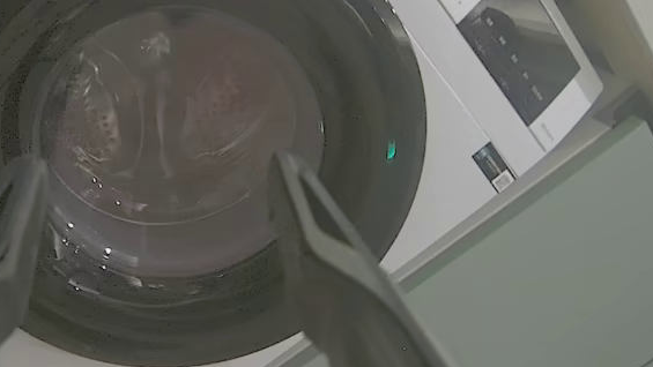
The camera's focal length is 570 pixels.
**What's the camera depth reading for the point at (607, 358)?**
The point at (607, 358) sits about 92.9 cm away.

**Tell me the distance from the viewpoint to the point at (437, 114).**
The camera is 60.7 cm from the point at (437, 114).

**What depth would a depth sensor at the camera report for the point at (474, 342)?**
Approximately 82.3 cm.

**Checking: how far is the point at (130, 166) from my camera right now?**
Roughly 57.8 cm.

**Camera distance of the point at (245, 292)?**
Somewhere near 63.0 cm.

